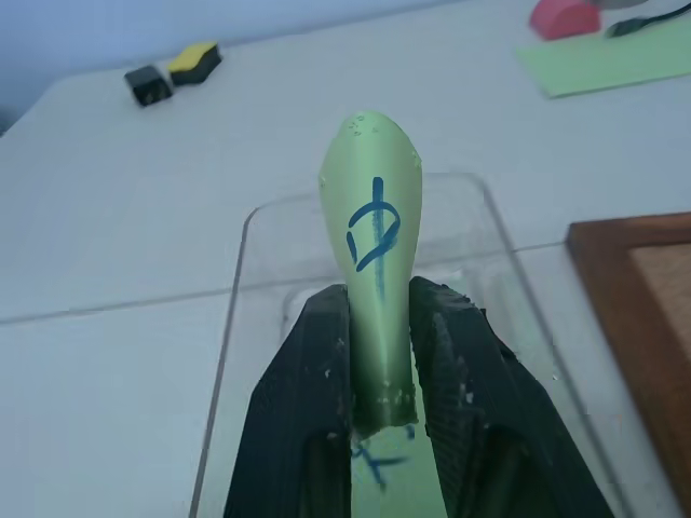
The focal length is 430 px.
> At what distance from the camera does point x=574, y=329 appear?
Measured from the camera, point x=574, y=329 is 18.1 centimetres away.
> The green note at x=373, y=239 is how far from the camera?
From the viewpoint of this photo, the green note at x=373, y=239 is 9.0 centimetres away.
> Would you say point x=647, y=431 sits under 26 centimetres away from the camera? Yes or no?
yes
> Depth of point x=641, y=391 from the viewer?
Point x=641, y=391 lies at roughly 15.1 centimetres from the camera.
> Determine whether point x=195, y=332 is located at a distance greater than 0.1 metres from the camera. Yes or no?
yes
